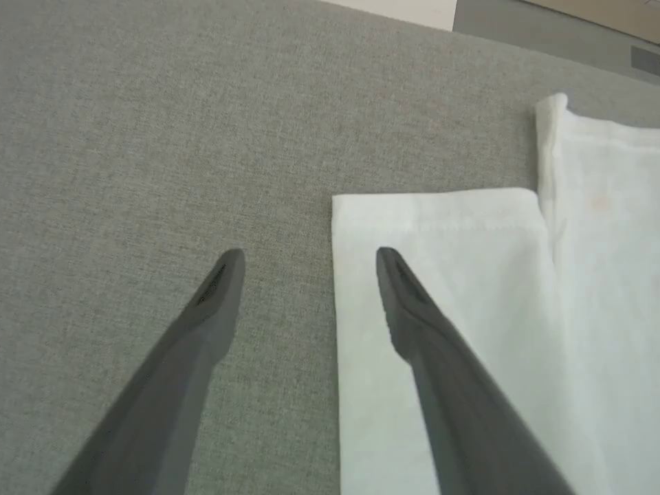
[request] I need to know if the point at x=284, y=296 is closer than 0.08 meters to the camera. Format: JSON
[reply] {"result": false}
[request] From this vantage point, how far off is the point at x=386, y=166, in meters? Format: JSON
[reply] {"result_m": 0.174}
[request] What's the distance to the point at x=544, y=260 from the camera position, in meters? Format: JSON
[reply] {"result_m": 0.169}
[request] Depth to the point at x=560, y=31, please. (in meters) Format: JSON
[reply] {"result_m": 0.640}
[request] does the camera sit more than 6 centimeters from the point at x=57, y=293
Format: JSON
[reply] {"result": true}
